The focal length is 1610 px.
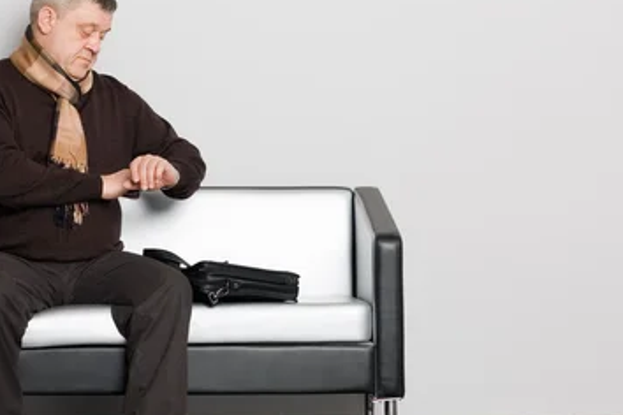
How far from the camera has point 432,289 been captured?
446cm

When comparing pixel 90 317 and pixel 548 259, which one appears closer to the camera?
pixel 90 317

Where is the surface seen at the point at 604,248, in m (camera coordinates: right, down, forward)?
(0.82, 0.12, 4.53)

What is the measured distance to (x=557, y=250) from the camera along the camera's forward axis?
4507 millimetres

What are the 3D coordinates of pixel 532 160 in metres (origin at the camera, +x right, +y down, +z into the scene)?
(0.61, -0.13, 4.49)

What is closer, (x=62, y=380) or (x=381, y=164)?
(x=62, y=380)

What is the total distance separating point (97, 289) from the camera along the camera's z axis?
3.86 meters

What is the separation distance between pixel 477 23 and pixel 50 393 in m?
1.61

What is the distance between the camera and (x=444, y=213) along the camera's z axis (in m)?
4.46

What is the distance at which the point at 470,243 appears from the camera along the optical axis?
447cm

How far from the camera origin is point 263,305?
3.82 metres

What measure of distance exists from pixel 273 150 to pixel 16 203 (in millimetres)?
849

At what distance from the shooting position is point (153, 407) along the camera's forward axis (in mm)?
3644

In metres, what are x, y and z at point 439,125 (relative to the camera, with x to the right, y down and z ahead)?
(0.35, -0.23, 4.45)

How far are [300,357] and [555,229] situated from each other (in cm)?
105

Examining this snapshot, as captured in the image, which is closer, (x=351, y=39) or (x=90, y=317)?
(x=90, y=317)

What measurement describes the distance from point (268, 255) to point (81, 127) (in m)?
0.62

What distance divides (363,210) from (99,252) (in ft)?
2.26

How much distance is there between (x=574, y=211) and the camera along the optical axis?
4511mm

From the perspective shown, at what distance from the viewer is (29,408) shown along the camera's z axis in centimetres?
429

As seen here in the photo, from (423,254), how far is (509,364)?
39 centimetres
